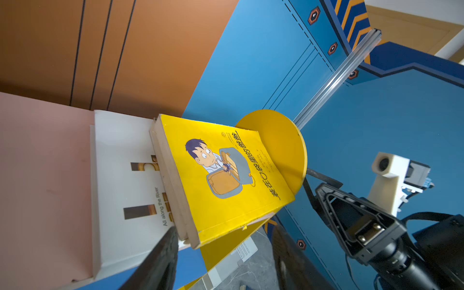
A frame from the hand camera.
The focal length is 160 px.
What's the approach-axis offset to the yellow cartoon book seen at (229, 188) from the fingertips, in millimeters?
91 mm

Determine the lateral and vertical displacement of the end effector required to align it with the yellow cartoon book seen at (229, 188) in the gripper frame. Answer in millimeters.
right 6 mm / down 48 mm

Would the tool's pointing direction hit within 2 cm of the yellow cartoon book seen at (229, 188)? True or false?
false

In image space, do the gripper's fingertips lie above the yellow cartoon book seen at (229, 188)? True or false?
false

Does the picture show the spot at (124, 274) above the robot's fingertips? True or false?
false

